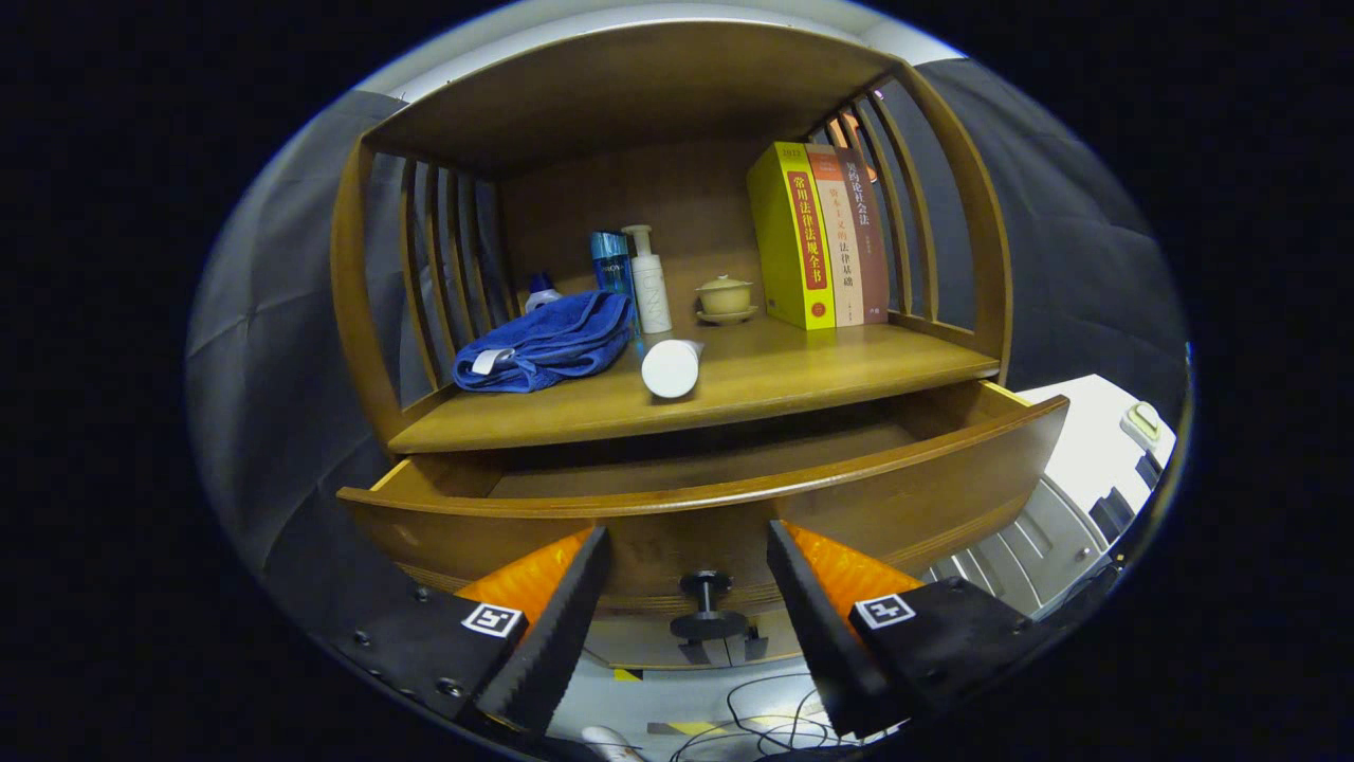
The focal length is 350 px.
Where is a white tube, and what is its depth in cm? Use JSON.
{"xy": [672, 366], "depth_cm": 23.3}
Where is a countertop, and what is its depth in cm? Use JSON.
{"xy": [804, 377], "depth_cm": 25.2}
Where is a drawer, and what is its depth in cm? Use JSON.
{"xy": [719, 497], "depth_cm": 13.7}
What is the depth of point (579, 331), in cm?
33.7
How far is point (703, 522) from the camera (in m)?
0.14
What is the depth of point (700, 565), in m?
0.15
